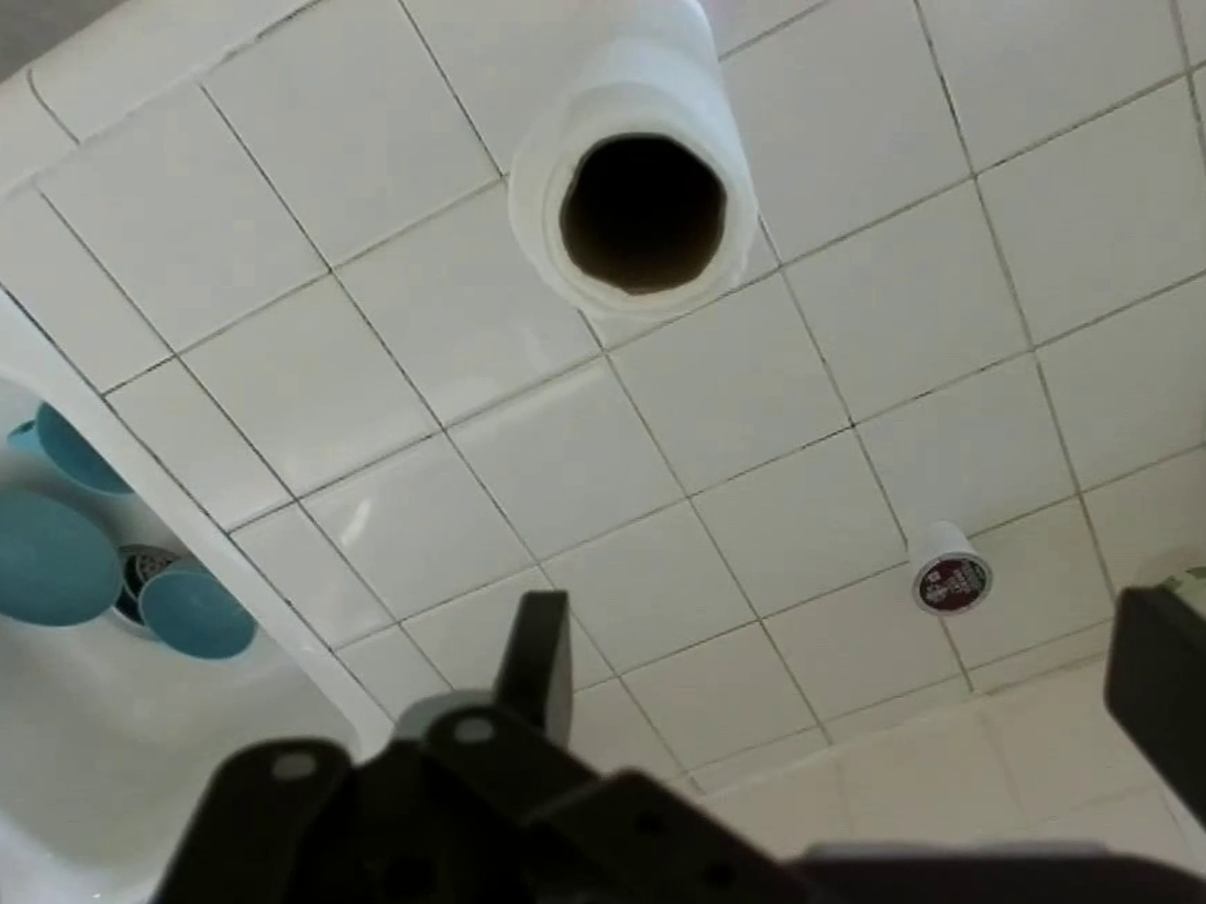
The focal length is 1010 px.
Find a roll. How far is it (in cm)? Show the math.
Position in the image: (653, 103)
Edge pixels: (512, 160), (746, 160)
Span in pixels = 746 − 512 = 234 px
Actual span ≈ 6.1 cm
Depth = focal length × actual span / span in pixels = 1010 × 6.1 / 234 = 26.3 cm
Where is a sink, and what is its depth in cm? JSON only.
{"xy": [18, 742], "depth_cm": 88.7}
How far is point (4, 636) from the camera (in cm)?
90.9
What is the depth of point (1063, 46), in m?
0.506
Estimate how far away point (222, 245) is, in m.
0.555
